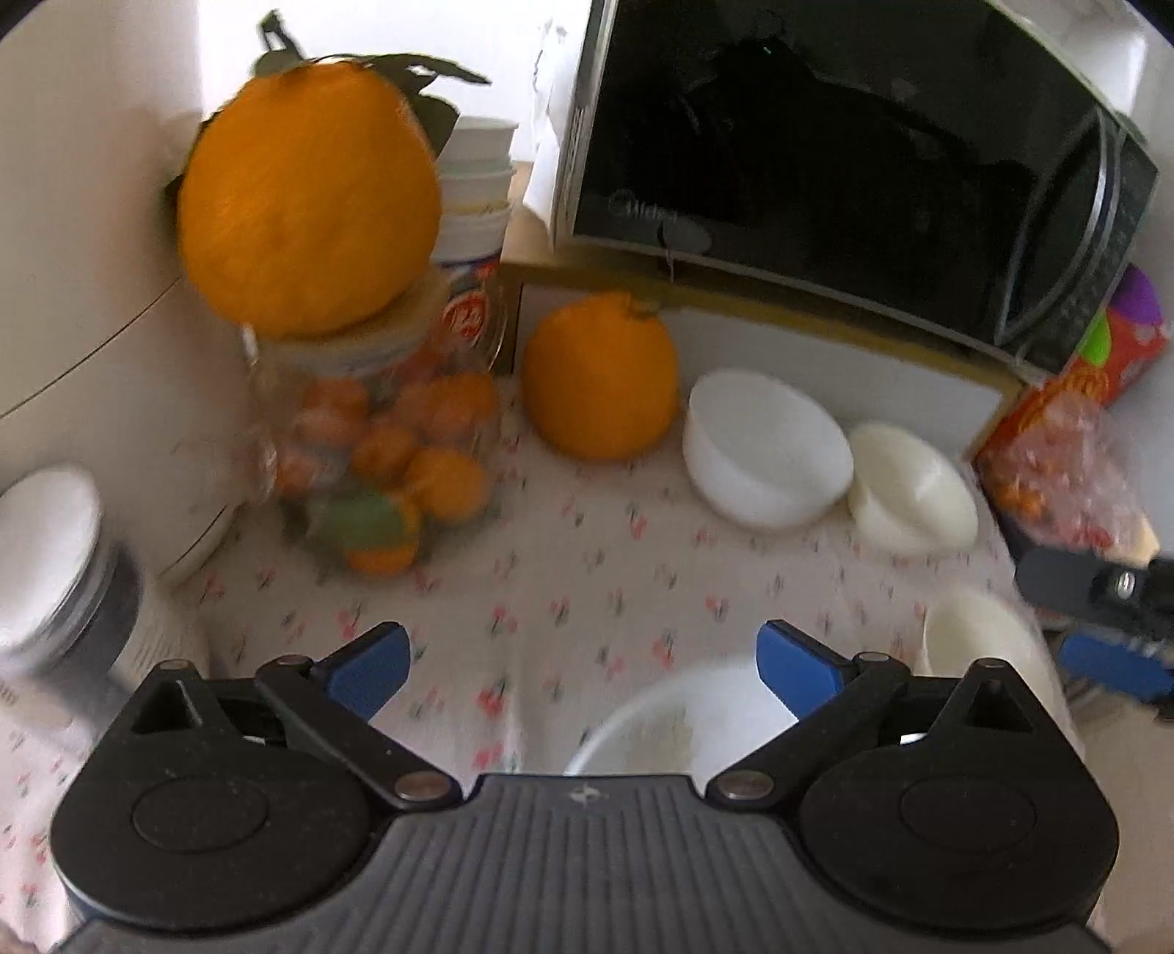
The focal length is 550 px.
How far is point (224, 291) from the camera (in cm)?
13.5
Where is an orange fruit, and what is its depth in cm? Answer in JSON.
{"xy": [599, 374], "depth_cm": 28.4}
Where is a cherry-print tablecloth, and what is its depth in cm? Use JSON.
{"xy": [587, 557], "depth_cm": 28.5}
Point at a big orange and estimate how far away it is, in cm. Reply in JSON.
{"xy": [308, 197], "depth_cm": 12.1}
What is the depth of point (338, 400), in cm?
19.9
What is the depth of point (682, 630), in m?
0.268
